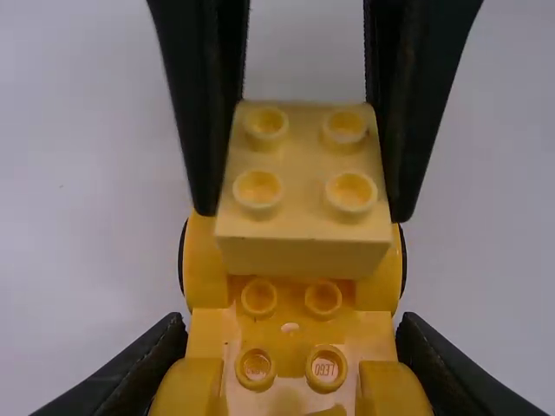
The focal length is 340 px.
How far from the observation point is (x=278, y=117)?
7.3cm

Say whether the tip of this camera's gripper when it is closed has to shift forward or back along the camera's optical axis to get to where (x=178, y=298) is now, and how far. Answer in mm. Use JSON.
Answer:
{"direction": "forward", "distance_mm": 18}

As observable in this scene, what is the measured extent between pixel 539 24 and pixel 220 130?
222 millimetres

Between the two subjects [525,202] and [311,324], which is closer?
[311,324]

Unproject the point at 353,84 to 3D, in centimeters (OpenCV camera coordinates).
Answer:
(3.4, -6.4, 16.9)

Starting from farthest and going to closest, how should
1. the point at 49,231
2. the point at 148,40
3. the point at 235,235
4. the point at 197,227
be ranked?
1. the point at 148,40
2. the point at 49,231
3. the point at 197,227
4. the point at 235,235

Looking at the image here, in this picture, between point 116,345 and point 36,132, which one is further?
point 36,132

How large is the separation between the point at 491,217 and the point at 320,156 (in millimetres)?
91

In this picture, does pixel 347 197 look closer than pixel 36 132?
Yes

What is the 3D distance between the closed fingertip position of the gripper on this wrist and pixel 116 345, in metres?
0.055

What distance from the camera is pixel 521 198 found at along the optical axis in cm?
13.1

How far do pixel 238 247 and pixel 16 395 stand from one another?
9.0 cm

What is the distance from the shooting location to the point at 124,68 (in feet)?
0.594

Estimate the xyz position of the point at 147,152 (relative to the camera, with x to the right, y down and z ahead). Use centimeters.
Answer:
(-6.0, -2.6, 14.8)

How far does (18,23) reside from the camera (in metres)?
0.208

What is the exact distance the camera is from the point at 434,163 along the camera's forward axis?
0.141 m

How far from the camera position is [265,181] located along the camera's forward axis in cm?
6.6

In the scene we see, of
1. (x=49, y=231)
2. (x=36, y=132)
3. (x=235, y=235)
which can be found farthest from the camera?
(x=36, y=132)

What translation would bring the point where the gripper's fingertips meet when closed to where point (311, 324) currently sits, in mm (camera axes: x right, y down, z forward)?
(6, -8, -15)

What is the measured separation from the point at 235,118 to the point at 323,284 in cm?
4.4

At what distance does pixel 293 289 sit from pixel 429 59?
0.056m

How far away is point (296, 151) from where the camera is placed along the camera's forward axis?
0.071 m

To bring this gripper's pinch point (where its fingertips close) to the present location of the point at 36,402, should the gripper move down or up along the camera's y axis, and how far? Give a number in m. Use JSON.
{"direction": "down", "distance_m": 0.021}

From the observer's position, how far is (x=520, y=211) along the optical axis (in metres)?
0.128

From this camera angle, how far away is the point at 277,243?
0.210 feet

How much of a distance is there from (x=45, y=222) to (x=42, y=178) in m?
0.024

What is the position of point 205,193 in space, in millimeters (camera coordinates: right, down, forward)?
(-16, -3, 67)
